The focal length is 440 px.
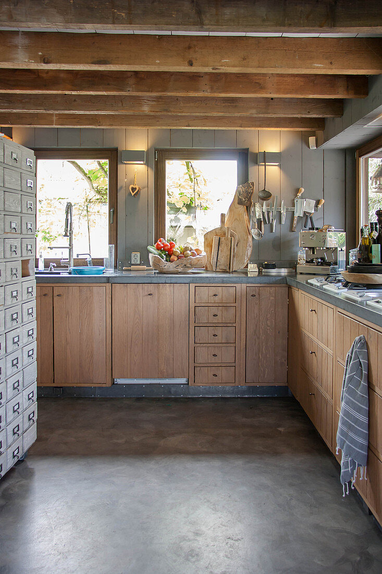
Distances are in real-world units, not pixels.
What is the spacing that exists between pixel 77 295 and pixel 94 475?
1.53 metres

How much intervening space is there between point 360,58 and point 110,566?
115 inches

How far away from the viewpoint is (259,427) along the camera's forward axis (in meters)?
2.89

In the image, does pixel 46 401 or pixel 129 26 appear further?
pixel 46 401

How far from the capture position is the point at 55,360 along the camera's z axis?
346cm

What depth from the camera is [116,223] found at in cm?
412

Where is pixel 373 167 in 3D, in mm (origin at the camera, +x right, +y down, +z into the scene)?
(1552, -1018, 3715)

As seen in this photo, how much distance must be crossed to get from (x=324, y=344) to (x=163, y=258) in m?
1.77

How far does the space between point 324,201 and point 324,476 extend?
2597 mm

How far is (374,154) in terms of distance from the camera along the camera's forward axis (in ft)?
12.1

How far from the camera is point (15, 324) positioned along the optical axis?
2246mm

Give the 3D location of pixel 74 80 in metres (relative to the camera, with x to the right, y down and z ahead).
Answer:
(-0.79, -1.41, 2.98)

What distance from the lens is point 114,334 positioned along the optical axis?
345 centimetres

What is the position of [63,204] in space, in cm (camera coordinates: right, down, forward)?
(-122, -78, 417)

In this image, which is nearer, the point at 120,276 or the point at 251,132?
the point at 120,276

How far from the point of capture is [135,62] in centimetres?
255

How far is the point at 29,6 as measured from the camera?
7.21 ft

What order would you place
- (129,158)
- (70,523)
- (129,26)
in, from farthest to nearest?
(129,158), (129,26), (70,523)

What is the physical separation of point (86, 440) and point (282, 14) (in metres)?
2.62

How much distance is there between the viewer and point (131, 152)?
400 cm

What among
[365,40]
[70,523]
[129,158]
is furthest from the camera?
[129,158]

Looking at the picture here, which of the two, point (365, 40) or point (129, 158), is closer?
point (365, 40)

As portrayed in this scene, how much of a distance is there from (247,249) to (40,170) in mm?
2110
